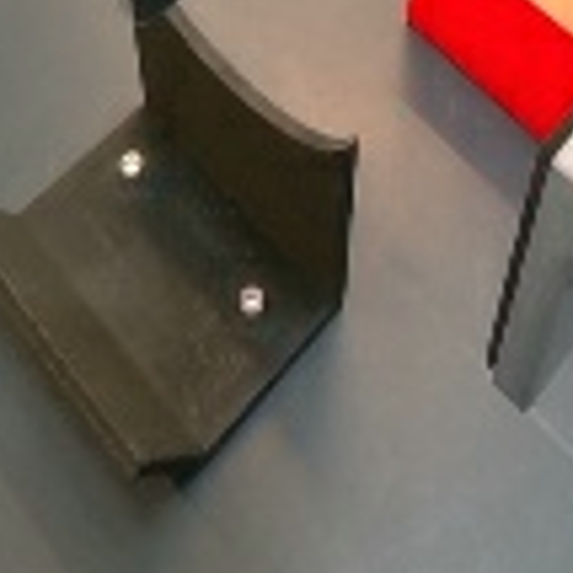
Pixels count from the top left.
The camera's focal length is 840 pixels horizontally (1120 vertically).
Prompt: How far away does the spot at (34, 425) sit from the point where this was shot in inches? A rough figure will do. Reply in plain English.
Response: Roughly 13 inches from the viewpoint.

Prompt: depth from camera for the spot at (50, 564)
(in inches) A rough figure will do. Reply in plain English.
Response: It's about 12 inches away.

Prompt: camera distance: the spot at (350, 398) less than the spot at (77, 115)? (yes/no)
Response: yes

